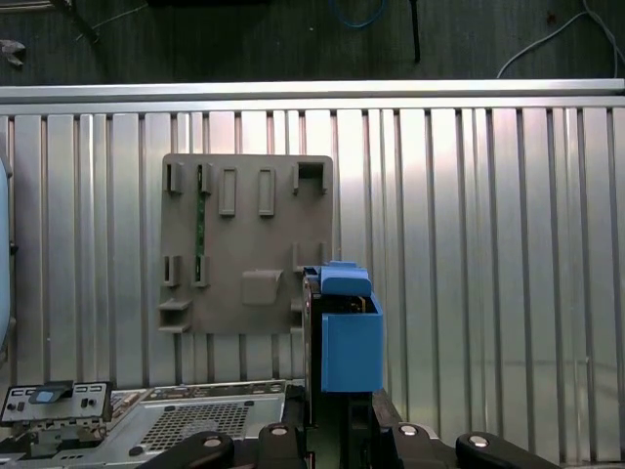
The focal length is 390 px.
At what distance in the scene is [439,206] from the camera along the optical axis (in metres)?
0.484

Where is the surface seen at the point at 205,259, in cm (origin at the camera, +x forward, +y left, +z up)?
(44.8, 12.5, -2.3)

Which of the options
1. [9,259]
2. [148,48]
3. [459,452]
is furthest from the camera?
[148,48]

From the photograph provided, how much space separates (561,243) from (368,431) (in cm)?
48.0

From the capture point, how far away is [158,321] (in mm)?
430

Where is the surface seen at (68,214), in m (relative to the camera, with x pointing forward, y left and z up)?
(0.468, 0.298, 0.030)

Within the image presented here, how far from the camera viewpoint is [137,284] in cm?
46.9

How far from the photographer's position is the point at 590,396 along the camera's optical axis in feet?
1.590

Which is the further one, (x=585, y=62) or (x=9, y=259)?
(x=585, y=62)

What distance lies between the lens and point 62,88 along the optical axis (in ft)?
1.539

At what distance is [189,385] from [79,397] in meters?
0.136

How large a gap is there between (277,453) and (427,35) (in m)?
1.487

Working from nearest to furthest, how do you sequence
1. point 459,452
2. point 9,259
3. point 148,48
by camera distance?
point 459,452 → point 9,259 → point 148,48

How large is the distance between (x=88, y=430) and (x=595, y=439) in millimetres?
581

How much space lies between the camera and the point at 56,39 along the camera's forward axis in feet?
4.159

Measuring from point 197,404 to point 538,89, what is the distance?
1.817ft

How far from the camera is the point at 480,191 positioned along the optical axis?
485 millimetres

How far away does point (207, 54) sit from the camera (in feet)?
4.219

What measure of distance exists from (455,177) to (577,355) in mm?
274

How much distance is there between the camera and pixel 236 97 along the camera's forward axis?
47.9 cm

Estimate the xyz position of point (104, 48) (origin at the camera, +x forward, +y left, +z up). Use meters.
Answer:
(1.274, 0.697, 0.637)

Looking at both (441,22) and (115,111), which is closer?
(115,111)

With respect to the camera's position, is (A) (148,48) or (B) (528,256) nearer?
(B) (528,256)
